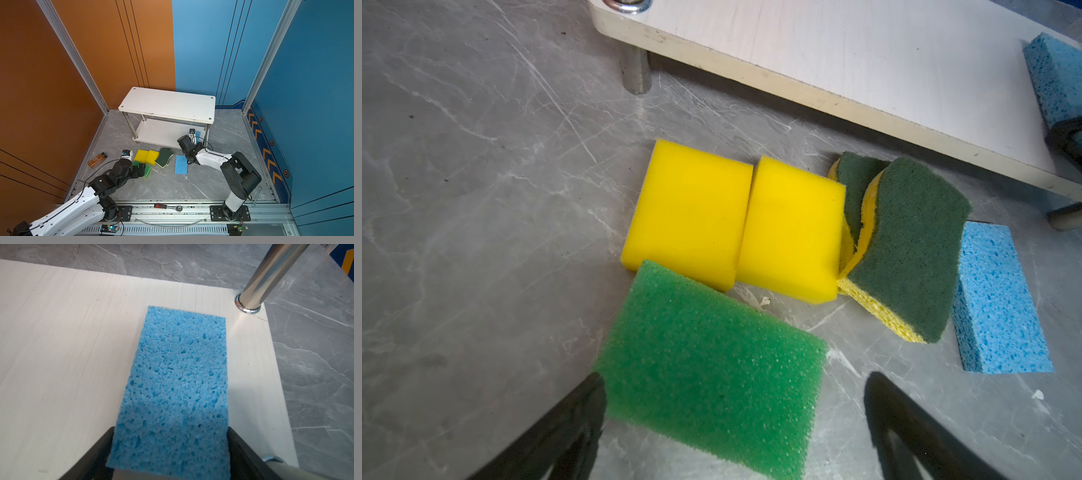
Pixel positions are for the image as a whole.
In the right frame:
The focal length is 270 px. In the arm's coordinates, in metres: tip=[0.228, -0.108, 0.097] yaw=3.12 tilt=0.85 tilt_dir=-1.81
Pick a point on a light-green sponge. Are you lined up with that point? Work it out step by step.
Light-green sponge: at (711, 360)
Spot straight below the gripper: (712, 377)
Error right in the image ≈ -0.001 m
Error up in the image ≈ 0.007 m
Image right, in the arm's axes = (cos(yaw), sin(yaw)) = (cos(3.12), sin(3.12)) = (-1.000, 0.022)
Image up, in the arm's axes = (-sin(yaw), cos(yaw)) = (-0.022, -1.000)
Move = error right × image right + error up × image up = -0.001 × (-1.000, 0.022) + 0.007 × (-0.022, -1.000) = (0.001, -0.007) m
Goal = tip + move = (0.228, -0.108) + (0.001, -0.007) = (0.229, -0.115) m
Length of the move = √(0.001² + (-0.007)²) = 0.007 m
Lined up (within 0.02 m)? 0.007 < 0.02, so yes
